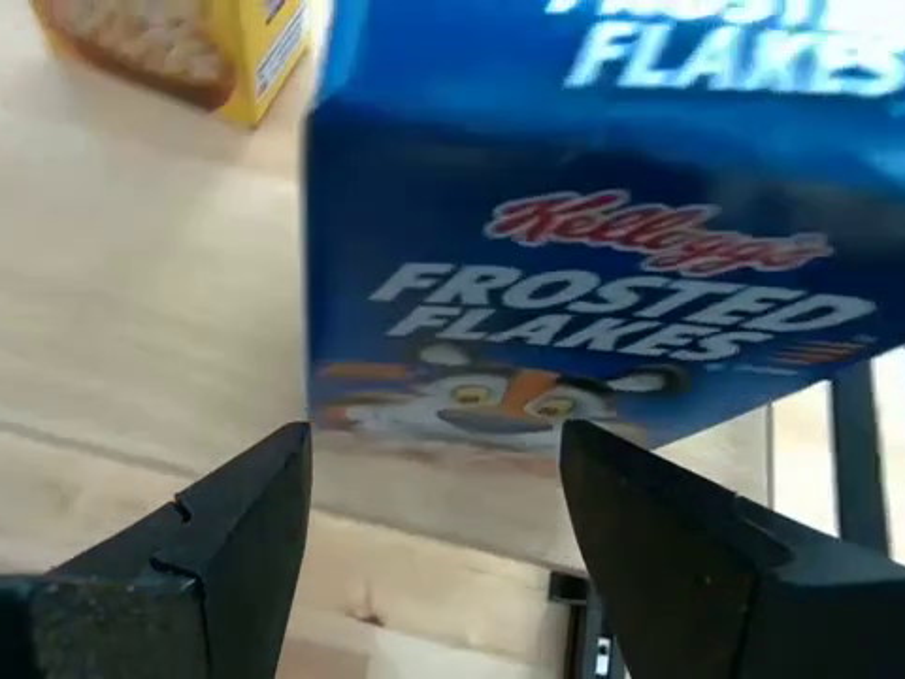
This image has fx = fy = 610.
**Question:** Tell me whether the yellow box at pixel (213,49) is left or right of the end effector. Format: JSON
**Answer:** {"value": "left"}

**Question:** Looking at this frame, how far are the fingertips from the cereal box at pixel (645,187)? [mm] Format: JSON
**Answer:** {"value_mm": 65}

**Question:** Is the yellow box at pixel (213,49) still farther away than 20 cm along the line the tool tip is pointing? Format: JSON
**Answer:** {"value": false}

